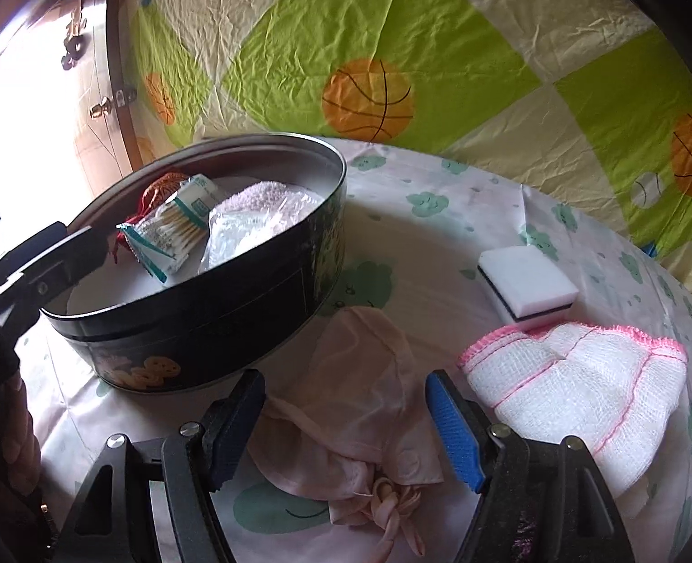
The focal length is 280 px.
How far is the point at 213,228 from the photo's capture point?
16.7 cm

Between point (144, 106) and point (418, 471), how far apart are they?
96.8 centimetres

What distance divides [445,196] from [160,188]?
30.3 centimetres

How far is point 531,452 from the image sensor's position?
5.8 centimetres

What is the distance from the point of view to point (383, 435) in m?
0.102

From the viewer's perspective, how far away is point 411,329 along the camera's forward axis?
159 mm

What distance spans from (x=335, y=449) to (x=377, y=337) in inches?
2.20

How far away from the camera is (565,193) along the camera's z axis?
30.3 centimetres

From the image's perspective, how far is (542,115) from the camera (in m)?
0.250

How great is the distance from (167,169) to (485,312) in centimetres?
34.8

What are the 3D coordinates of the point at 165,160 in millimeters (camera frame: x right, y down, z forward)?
(-207, -144, 250)

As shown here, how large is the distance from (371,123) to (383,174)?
0.393 ft

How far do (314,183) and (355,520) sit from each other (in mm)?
261

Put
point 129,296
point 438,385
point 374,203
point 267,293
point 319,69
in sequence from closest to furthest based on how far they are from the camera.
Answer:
1. point 438,385
2. point 267,293
3. point 129,296
4. point 374,203
5. point 319,69

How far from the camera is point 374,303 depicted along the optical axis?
17.3 centimetres

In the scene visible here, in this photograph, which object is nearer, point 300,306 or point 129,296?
point 300,306

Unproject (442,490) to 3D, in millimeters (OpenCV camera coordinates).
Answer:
(43, 91, 92)

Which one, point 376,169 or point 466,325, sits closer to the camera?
point 466,325

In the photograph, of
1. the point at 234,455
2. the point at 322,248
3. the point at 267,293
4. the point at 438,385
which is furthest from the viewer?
the point at 322,248

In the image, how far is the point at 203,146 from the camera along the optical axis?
0.861ft

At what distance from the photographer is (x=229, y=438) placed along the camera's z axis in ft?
0.234

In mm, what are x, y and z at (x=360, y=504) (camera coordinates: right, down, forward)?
(6, 84, 80)

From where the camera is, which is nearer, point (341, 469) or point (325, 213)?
point (341, 469)
